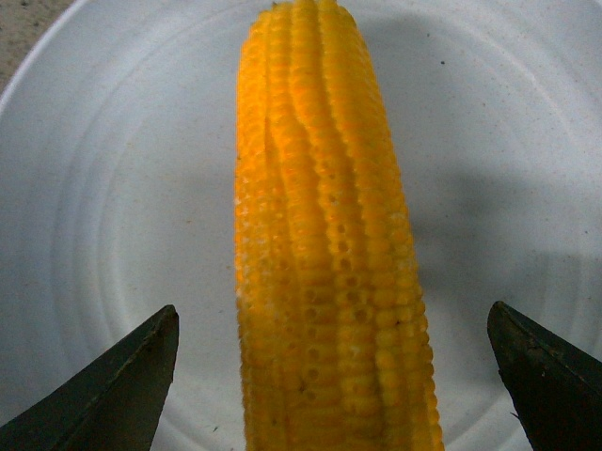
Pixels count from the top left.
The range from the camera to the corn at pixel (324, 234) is 8.0 cm.
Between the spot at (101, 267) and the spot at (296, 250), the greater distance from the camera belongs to the spot at (101, 267).
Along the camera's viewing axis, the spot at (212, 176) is 13.1 cm out.
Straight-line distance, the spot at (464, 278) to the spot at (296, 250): 6.8 cm.
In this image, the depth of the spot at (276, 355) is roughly 7.9 cm.
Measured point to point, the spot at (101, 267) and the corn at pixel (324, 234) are 9.0 cm apart.
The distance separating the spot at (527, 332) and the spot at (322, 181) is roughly 5.9 cm.
